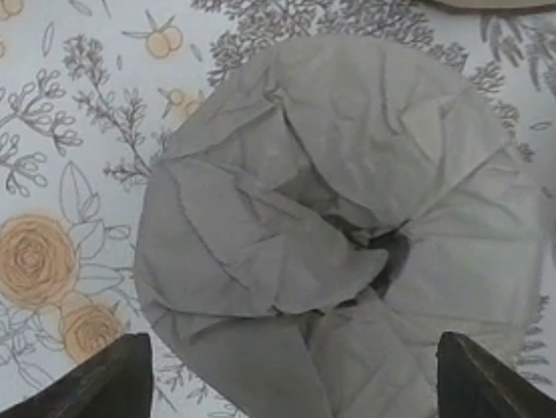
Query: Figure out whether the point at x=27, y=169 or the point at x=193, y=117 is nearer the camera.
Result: The point at x=193, y=117.
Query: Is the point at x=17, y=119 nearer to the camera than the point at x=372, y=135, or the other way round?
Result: The point at x=372, y=135.
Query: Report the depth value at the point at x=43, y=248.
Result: Roughly 33.1 cm.
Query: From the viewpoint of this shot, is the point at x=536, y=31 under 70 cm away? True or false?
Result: True.
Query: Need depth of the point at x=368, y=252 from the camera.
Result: Roughly 20.2 cm.
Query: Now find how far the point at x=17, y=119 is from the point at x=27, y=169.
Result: Roughly 2.1 cm.
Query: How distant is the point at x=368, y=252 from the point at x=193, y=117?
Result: Roughly 5.7 cm.
